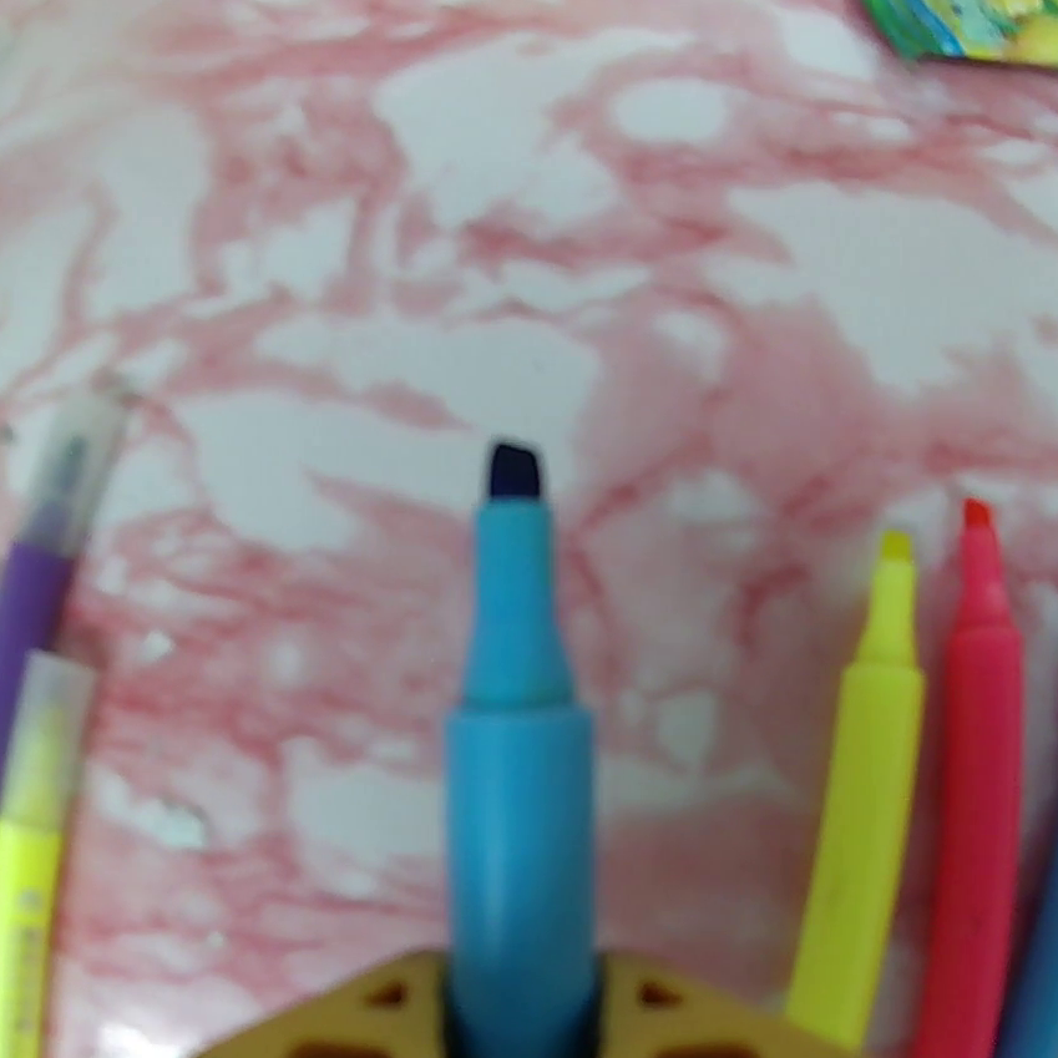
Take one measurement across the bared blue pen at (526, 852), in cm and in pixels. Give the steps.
Physical span ~ 1.4 cm
Edge pixels: (448, 853), (594, 852)
Span in the image = sqrt((594 - 448)**2 + (853 - 852)**2) = 146 px
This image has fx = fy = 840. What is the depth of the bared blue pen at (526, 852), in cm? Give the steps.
Depth = focal length * physical span / span in the image = 840 * 1.4 / 146 = 8.1 cm
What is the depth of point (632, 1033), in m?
0.07
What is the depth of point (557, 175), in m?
0.17
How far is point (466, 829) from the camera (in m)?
0.07
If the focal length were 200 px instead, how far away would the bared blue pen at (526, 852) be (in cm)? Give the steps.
Depth = focal length * physical span / span in the image = 200 * 1.4 / 146 = 1.9 cm
